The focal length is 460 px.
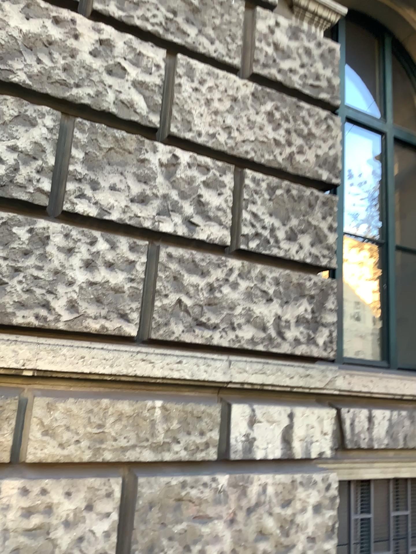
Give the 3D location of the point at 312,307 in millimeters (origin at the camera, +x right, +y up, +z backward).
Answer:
(571, -198, -2506)

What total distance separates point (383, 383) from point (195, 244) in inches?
63.5

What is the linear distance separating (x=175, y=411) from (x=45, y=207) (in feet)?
3.45

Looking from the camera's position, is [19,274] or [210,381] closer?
[19,274]

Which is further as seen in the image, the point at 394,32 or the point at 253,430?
the point at 394,32

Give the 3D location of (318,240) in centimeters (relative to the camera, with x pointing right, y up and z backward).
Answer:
(63, 18, -262)

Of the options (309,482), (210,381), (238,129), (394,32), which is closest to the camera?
(210,381)

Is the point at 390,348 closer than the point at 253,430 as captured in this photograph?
No

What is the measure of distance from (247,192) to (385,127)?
218 centimetres

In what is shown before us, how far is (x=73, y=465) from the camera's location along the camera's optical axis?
1820 mm

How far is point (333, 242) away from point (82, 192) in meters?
1.47

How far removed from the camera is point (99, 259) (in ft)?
6.57

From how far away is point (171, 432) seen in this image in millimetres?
2023

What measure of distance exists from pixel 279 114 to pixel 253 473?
1.91 m

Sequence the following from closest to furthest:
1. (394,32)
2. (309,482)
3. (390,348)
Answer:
(309,482) → (390,348) → (394,32)

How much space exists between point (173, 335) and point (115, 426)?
465 millimetres

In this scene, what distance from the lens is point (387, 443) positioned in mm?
2986

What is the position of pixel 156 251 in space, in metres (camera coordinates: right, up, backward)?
(-0.24, 0.09, -2.15)

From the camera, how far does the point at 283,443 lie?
2.27 meters

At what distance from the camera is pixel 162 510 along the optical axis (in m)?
1.94

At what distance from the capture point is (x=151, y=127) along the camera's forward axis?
7.34ft

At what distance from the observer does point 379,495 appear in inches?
124

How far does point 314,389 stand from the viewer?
2439 millimetres
